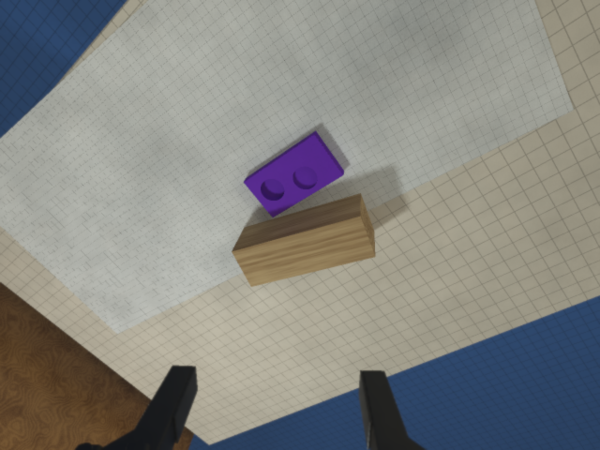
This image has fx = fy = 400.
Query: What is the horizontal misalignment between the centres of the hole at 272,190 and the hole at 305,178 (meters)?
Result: 0.04m
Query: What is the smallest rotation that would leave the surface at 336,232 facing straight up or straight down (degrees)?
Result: 0°
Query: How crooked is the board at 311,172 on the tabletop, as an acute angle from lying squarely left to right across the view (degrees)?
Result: 36°
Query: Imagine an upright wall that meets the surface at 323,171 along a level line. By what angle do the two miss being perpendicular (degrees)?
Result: 0°
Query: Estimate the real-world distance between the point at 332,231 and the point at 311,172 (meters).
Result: 0.06m
